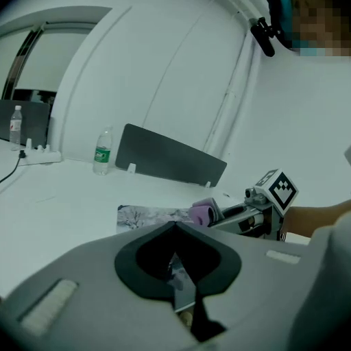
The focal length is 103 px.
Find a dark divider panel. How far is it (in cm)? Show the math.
Position in the image: (173, 157)
Endpoints: (165, 178), (177, 141)
Span in the image = √((177 - 165)² + (178 - 141)²) = 39 px
Real span ≈ 24.2 cm
Depth = focal length · real span / span in the image = 103 · 24.2 / 39 = 63.9 cm
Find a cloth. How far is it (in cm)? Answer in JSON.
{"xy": [201, 211], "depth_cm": 18.3}
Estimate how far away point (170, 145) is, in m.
0.579
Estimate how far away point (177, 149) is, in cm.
60.5
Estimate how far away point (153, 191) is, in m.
0.482
